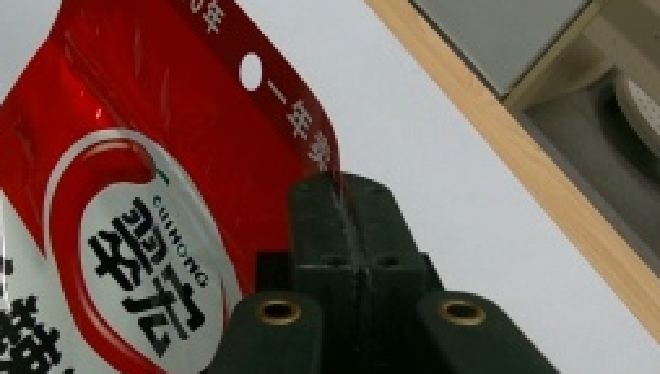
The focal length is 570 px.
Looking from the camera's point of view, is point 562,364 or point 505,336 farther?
point 562,364

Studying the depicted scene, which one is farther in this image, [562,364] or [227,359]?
[562,364]

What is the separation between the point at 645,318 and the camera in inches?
17.15

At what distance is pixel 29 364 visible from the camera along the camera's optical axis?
162 millimetres

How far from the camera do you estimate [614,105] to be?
6.394 ft

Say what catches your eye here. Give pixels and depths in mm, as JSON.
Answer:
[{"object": "red sauce packet", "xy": [126, 263], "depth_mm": 156}]

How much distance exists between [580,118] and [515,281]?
5.271 ft

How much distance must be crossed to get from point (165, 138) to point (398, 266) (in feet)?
0.300

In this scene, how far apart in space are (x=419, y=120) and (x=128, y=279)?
315mm

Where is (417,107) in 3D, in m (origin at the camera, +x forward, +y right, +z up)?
(0.444, 0.066, 0.061)

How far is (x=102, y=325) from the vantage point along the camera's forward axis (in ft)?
0.516

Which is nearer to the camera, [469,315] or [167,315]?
[469,315]

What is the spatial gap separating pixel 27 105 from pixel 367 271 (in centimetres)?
14.0

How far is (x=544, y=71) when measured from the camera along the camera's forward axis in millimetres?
1504

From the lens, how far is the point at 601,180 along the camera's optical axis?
5.409ft

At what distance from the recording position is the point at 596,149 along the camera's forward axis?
173.8cm

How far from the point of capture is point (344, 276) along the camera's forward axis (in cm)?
8.0

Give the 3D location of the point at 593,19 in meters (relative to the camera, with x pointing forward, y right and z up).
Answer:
(1.378, 0.618, 0.396)
